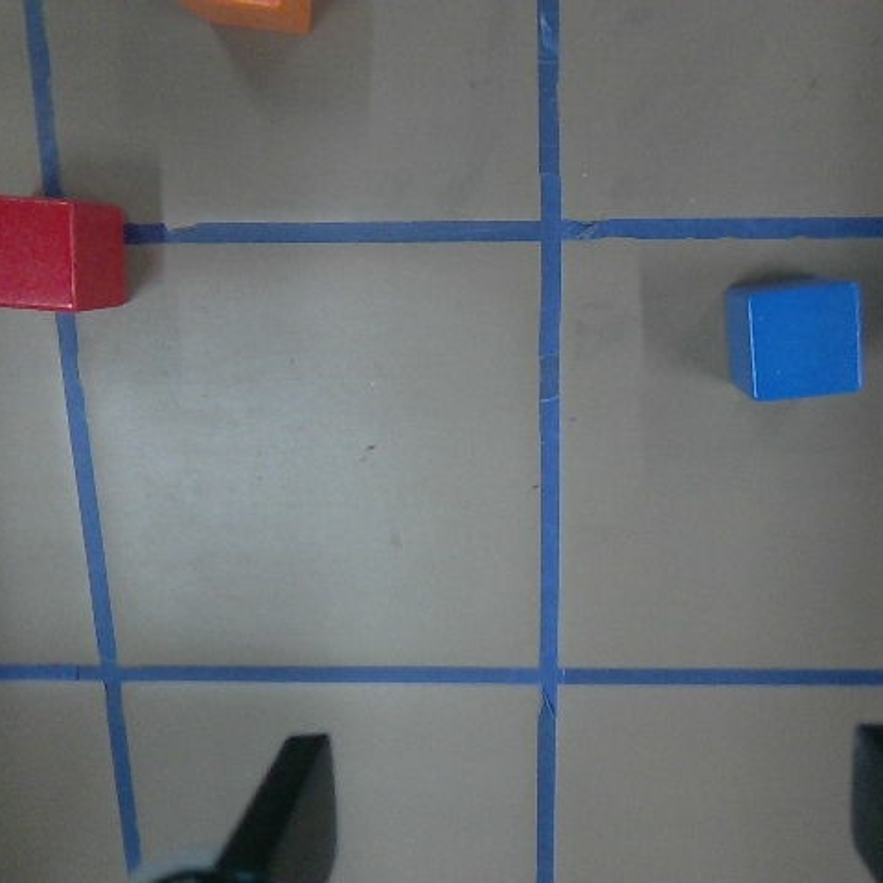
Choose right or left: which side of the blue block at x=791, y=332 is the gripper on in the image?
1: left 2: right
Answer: 1
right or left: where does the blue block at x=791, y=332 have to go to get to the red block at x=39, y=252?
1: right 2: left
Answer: 2
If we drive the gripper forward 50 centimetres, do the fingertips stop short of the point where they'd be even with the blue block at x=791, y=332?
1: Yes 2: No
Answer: 2
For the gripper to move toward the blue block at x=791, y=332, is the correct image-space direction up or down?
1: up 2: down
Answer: 1
